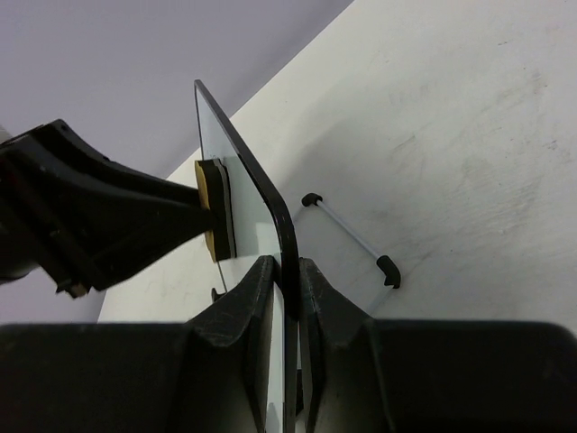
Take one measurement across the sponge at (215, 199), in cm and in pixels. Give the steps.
Real size ≈ 7.1 cm
Edges: (209, 159), (224, 258)
Apparent size = √((224 − 209)² + (258 − 159)²) = 100 px
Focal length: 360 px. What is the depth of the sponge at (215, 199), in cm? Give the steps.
Depth = focal length × real size ÷ apparent size = 360 × 7.1 ÷ 100 = 25.6 cm
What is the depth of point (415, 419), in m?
0.03
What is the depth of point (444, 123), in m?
0.28
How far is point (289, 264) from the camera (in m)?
0.13
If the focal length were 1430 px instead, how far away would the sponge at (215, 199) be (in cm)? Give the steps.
Depth = focal length × real size ÷ apparent size = 1430 × 7.1 ÷ 100 = 101.5 cm
